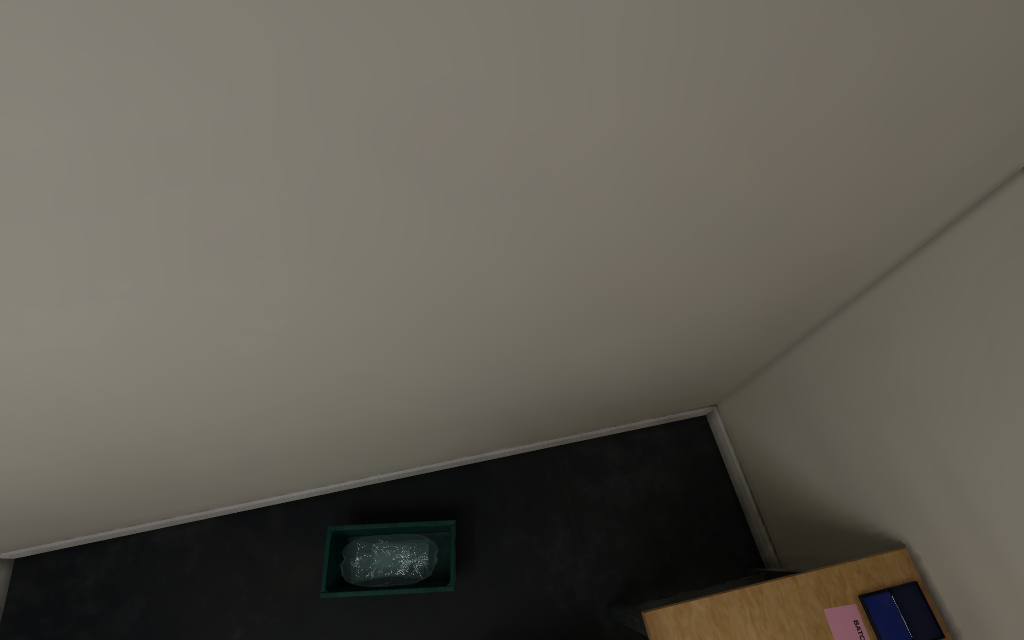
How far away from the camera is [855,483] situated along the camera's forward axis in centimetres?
128.6

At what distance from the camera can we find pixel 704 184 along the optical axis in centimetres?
66.1

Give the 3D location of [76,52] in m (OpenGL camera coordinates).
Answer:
(-0.324, 0.199, -0.362)

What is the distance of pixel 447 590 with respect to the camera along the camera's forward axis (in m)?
1.614

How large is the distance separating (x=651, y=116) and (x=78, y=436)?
1200 millimetres

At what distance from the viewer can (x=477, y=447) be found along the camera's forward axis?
5.834ft

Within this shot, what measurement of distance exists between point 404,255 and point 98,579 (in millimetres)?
2007

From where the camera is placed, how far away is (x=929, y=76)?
0.566 m

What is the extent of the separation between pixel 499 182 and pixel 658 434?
167.9cm

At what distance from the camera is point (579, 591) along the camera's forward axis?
1748 mm

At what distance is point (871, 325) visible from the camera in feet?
3.756

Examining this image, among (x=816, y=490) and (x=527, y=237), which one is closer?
(x=527, y=237)

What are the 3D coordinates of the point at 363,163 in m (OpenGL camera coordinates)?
(-0.155, 0.164, -0.510)

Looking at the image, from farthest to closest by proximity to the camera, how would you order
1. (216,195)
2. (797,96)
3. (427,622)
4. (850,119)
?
1. (427,622)
2. (850,119)
3. (797,96)
4. (216,195)

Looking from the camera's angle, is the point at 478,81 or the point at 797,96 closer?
the point at 478,81

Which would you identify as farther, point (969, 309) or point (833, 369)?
point (833, 369)

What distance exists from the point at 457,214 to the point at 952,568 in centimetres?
129.1

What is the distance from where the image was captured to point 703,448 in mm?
1980

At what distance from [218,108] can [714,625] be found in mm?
1273

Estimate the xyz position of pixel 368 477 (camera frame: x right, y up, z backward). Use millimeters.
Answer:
(-536, -589, -1824)

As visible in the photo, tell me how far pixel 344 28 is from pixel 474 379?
2.780 feet

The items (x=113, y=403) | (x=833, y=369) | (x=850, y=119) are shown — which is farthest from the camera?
(x=833, y=369)

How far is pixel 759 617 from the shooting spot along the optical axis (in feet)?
3.517
